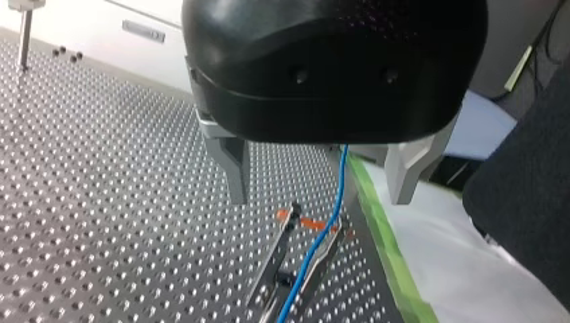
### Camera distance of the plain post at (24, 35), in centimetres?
Roughly 58.7 centimetres from the viewpoint.

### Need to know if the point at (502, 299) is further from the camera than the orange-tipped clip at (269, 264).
Yes

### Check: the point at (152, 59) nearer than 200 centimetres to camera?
Yes

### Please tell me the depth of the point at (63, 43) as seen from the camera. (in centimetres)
It's 82.8 centimetres away.

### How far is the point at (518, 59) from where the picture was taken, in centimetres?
Its depth is about 119.3 centimetres.

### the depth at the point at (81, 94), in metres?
The camera is 0.612 metres from the point at (81, 94).

